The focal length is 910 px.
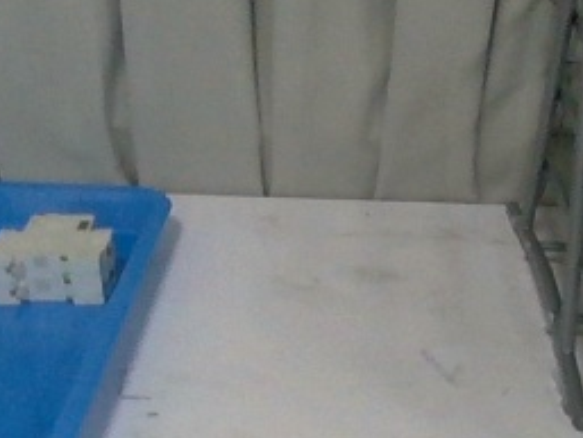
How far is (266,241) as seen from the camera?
0.698m

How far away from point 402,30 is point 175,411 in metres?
0.323

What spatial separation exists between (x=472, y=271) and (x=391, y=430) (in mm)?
193

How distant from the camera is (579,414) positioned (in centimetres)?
50.7

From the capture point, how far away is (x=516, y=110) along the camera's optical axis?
2.304 feet

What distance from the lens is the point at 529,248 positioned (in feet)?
2.226

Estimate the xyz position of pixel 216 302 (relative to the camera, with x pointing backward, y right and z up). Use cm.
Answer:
(-62.1, -5.1, -5.8)

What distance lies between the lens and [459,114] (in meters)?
0.702

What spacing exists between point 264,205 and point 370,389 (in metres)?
0.257

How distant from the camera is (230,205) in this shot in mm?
755

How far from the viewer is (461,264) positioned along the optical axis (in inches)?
26.39

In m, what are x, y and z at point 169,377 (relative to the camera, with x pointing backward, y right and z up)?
(-0.547, -0.074, -0.096)

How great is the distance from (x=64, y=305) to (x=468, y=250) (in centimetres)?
29.9

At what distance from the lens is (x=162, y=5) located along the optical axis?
672 millimetres

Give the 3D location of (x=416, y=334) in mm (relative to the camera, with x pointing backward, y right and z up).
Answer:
(-587, 82, -76)

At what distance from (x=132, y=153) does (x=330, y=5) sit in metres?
0.208

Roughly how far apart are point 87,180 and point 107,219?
0.073 metres

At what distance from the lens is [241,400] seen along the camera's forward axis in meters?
0.527
